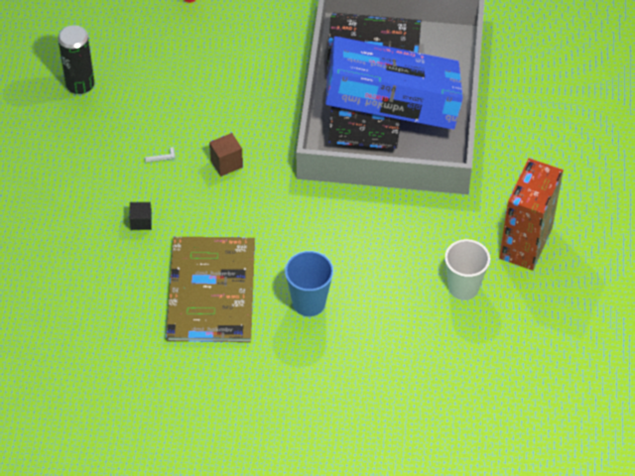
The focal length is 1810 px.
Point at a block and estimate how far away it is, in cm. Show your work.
Location: (140, 215)
Edge pixels: (140, 202), (140, 229)
Apparent size = 229 - 202 = 27 px
Real size ≈ 4.6 cm
Depth = focal length * real size / apparent size = 1810 * 4.6 / 27 = 308.4 cm
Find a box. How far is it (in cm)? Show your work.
Location: (394, 82)
Edge pixels: (328, 70), (461, 96)
Apparent size = sqrt((461 - 328)^2 + (96 - 70)^2) = 136 px
Real size ≈ 23.1 cm
Depth = focal length * real size / apparent size = 1810 * 23.1 / 136 = 307.4 cm
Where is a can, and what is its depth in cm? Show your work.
Location: (76, 59)
Edge pixels: (61, 62), (91, 57)
Apparent size = sqrt((91 - 61)^2 + (62 - 57)^2) = 30 px
Real size ≈ 5.2 cm
Depth = focal length * real size / apparent size = 1810 * 5.2 / 30 = 313.7 cm
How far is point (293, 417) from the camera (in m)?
2.872
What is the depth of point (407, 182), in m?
3.123
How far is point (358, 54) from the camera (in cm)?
314.2
